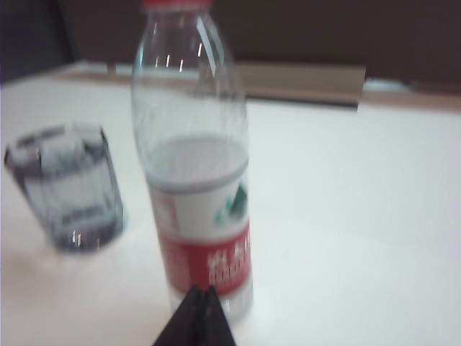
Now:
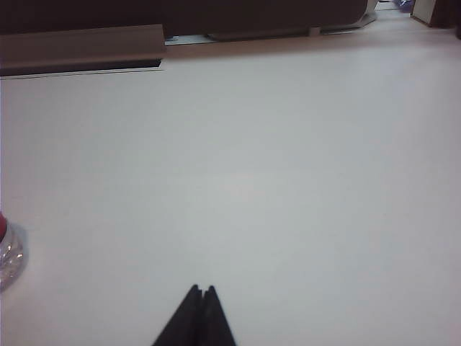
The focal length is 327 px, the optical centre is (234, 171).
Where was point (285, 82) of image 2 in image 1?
out of view
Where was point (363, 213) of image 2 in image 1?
out of view
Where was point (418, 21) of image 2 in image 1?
out of view
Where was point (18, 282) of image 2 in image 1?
[246, 329]
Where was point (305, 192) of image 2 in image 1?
out of view
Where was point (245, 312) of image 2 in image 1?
out of view
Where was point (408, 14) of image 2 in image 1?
out of view
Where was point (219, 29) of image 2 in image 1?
[431, 80]
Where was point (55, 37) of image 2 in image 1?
[258, 68]
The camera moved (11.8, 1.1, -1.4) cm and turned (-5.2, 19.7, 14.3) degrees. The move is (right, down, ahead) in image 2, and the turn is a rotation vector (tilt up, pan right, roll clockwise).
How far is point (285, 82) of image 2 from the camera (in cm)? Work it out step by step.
Match in image 1: out of view, so can't triangulate
Depth ≈ 53.2 cm
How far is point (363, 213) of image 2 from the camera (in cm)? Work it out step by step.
Match in image 1: out of view, so can't triangulate
Depth ≈ 28.8 cm
